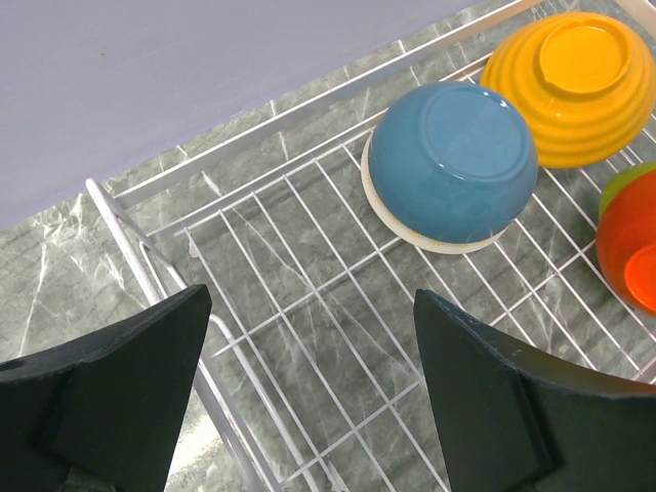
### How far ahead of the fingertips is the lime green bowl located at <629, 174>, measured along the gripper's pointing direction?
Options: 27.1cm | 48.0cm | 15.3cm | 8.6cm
15.3cm

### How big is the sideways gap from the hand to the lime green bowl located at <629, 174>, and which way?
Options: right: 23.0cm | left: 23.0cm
right: 23.0cm

